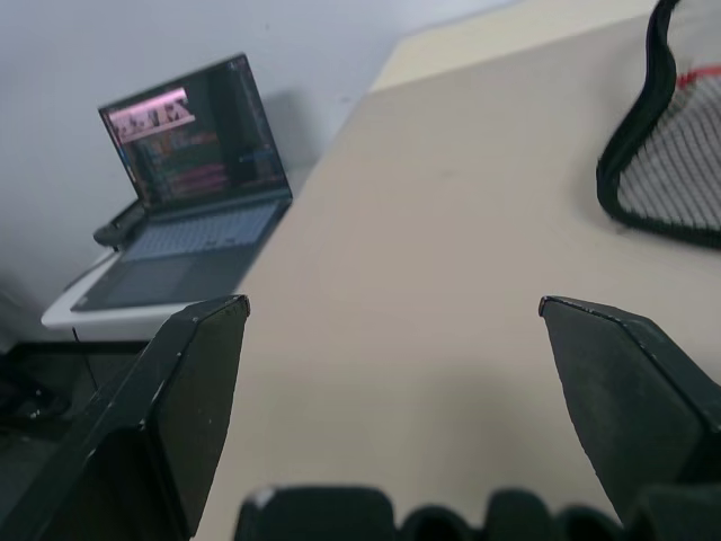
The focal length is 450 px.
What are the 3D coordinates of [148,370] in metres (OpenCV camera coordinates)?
(-0.031, 0.015, 0.065)

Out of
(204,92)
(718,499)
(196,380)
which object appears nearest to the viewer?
(718,499)

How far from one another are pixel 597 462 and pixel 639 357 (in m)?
0.02

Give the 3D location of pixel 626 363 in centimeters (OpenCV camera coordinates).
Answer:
(4.4, 1.5, 7.2)

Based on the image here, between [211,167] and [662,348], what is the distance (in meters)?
0.90

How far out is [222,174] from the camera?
87.3 centimetres

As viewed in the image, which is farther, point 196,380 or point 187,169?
point 187,169

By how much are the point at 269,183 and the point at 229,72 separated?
0.668ft

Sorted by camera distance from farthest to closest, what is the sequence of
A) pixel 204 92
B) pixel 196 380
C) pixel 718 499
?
pixel 204 92, pixel 196 380, pixel 718 499

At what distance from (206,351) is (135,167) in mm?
965

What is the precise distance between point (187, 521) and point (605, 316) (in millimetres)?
77

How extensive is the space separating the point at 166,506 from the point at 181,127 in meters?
0.89

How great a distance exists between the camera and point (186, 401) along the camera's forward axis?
0.07m

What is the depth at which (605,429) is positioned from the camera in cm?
7.8

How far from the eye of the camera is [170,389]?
0.205ft

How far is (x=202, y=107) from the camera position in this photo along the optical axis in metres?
0.81

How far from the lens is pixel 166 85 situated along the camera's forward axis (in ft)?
2.65

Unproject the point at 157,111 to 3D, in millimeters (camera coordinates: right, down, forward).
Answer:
(-379, -303, 836)

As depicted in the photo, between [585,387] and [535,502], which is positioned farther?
[585,387]

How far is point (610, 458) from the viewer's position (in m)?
0.08

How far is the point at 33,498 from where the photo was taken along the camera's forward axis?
51 mm

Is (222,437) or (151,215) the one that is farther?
(151,215)

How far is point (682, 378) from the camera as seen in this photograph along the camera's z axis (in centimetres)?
6.4
